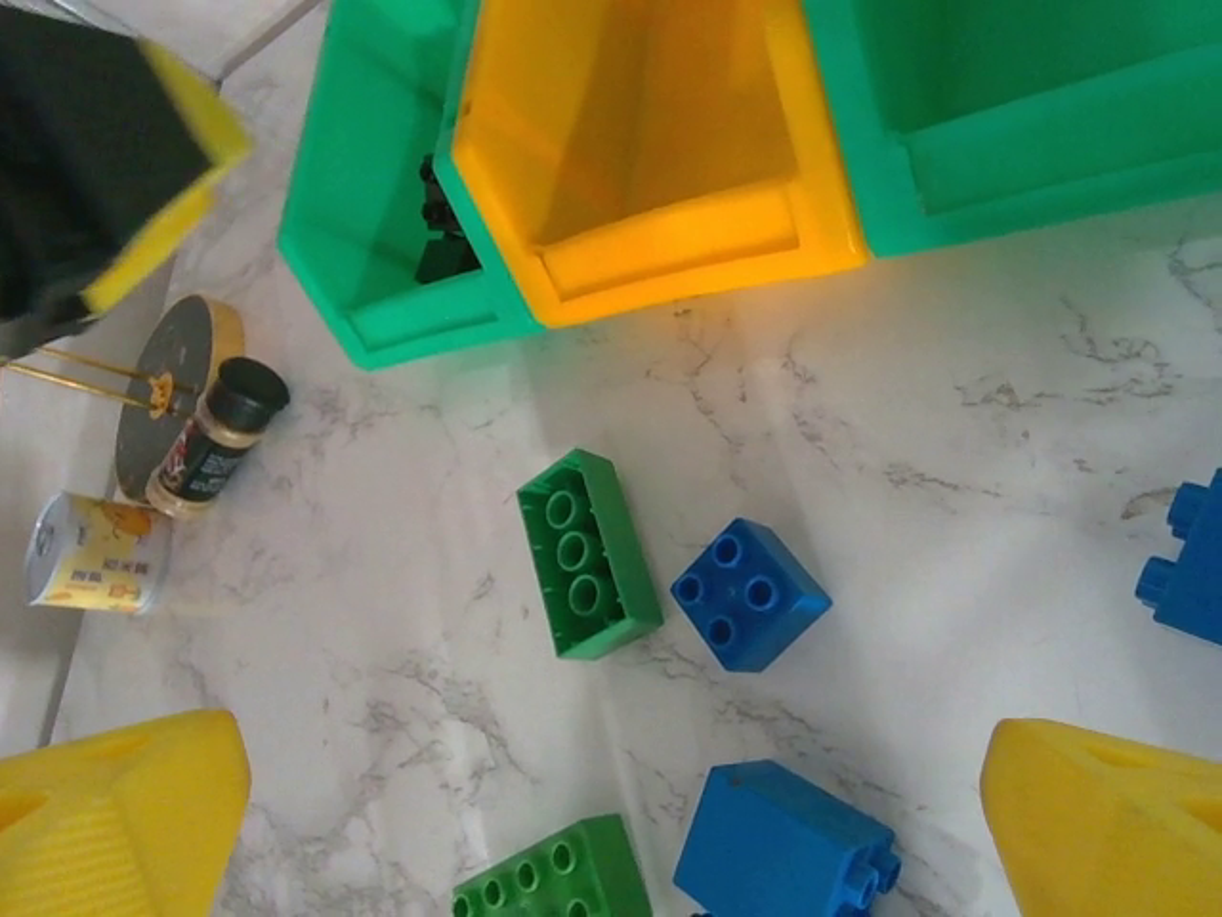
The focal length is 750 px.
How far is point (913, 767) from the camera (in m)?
0.190
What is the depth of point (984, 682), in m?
0.184
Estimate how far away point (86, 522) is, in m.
0.477
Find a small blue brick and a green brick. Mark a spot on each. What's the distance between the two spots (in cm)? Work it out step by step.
Small blue brick: pixel (749, 597), depth ~ 20.4 cm
Green brick: pixel (600, 600), depth ~ 23.7 cm
Difference in the image plane ~ 4.1 cm
Depth difference = 23.7 - 20.4 = 3.3 cm
Distance = sqrt(difference in the image plane**2 + depth difference**2) = sqrt(4.1**2 + 3.3**2) = 5.3 cm
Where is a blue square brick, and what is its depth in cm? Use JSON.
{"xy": [1180, 591], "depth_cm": 13.9}
